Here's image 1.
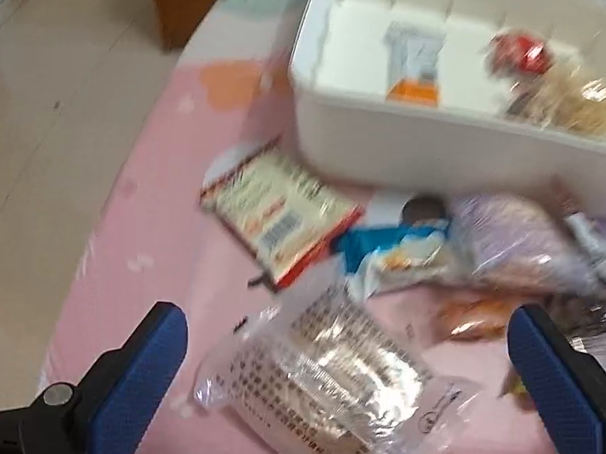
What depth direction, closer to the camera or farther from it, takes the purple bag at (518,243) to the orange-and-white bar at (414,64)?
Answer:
farther
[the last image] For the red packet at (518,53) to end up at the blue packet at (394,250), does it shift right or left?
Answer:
left
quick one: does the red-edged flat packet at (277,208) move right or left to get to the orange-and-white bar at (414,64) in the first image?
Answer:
right
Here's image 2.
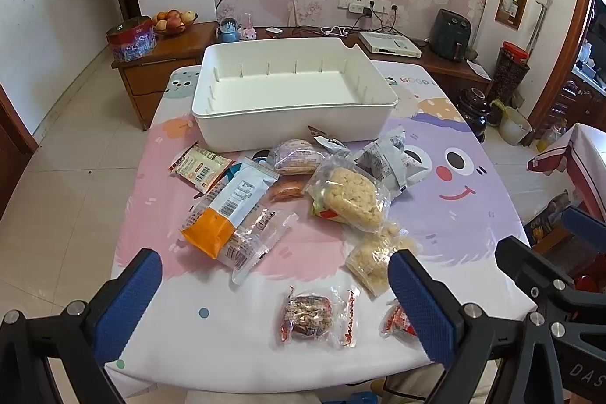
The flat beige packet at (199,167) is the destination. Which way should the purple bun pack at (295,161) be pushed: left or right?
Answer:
left
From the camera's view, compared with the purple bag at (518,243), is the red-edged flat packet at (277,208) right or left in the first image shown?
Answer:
left
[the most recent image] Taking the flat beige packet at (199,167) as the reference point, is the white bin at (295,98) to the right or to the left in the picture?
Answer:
right
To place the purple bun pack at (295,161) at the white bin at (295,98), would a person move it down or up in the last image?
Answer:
up
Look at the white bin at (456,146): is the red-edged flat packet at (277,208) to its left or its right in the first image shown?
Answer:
left
